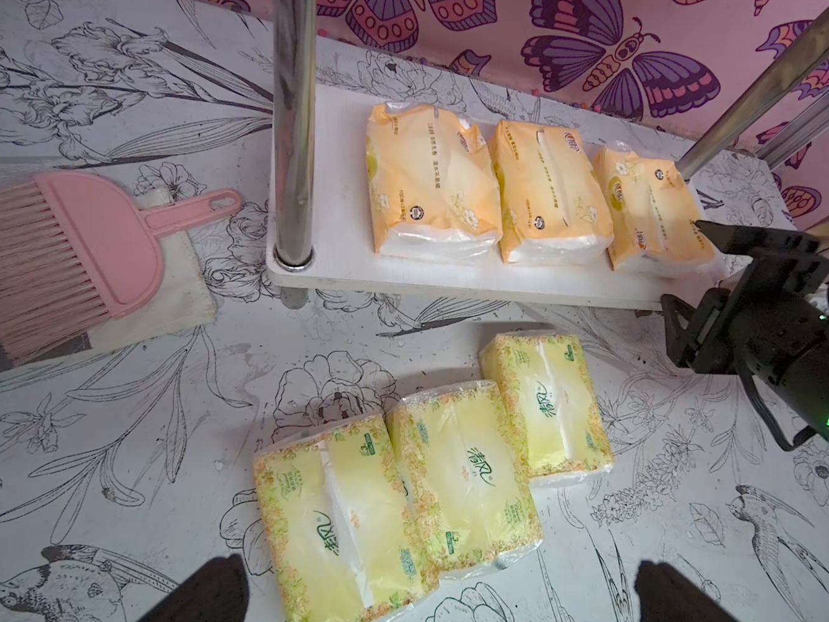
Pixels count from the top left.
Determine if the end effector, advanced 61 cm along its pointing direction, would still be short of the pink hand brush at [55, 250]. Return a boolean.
false
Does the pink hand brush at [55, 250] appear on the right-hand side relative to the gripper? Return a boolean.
false
